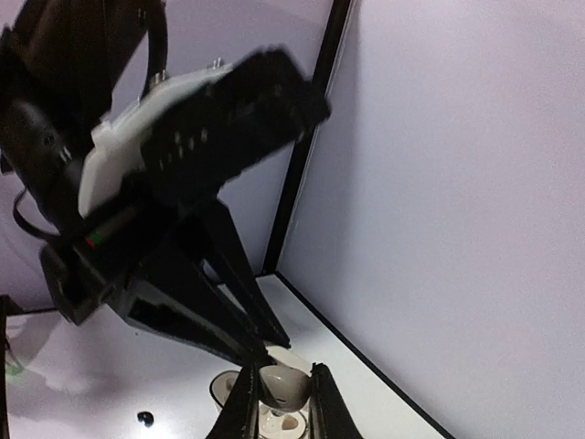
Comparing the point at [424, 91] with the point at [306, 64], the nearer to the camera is the point at [424, 91].
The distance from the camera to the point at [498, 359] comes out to 42.9 cm.
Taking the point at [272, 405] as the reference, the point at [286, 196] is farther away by 78.3 cm.
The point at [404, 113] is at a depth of 57.2 cm.
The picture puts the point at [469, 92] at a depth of 45.8 cm.
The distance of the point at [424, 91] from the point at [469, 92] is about 9.5 cm.
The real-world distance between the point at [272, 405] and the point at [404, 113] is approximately 61.5 cm.
